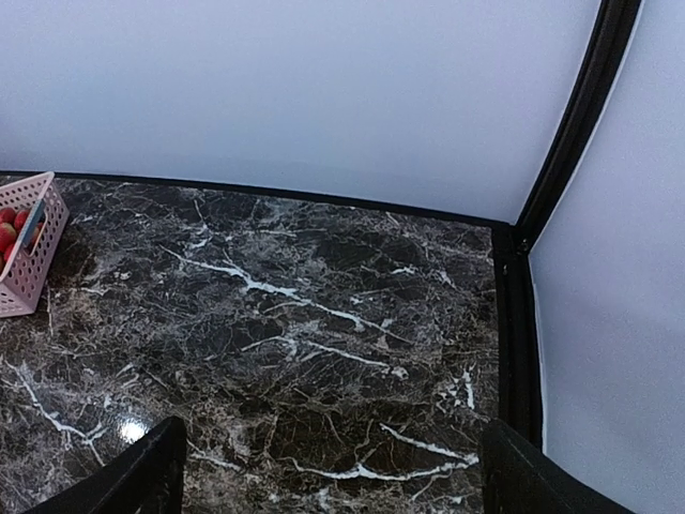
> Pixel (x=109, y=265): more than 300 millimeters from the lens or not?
Yes
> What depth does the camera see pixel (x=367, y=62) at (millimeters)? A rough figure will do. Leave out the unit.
363
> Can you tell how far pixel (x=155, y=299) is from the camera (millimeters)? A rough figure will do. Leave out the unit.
394
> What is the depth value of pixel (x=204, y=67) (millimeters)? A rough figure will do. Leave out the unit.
398
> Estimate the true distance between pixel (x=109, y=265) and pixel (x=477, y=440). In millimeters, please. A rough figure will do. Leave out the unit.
477
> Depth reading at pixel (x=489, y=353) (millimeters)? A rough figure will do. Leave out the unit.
349
